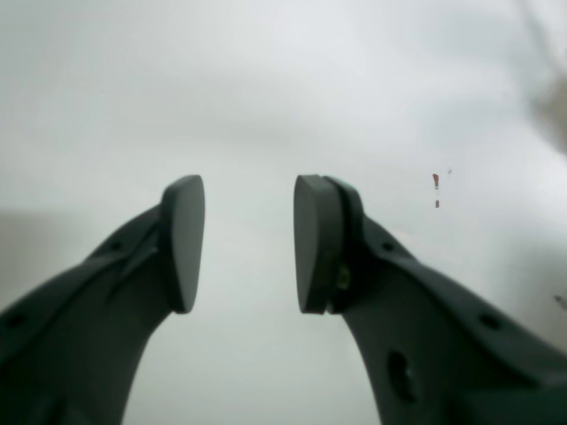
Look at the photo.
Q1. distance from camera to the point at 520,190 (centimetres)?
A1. 23.3 centimetres

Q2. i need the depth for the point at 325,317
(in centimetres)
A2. 22.0 centimetres

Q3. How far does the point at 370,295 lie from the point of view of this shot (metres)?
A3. 0.086 metres

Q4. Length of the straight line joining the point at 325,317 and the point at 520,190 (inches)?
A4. 6.3 inches

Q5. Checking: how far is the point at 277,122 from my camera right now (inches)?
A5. 8.6 inches

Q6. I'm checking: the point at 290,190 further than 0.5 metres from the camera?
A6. no

